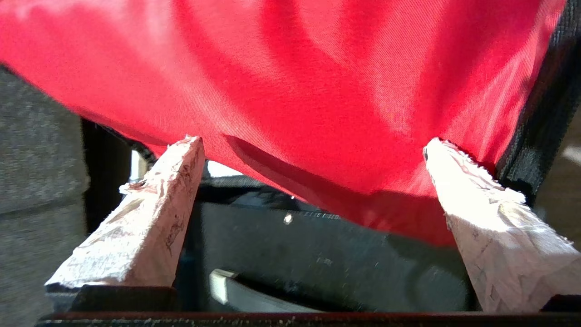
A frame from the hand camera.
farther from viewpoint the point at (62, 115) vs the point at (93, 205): the point at (93, 205)
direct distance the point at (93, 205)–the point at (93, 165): 3.4 inches
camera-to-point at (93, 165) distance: 23.5 inches
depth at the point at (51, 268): 21.7 inches
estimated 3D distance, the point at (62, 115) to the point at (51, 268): 11.4 inches
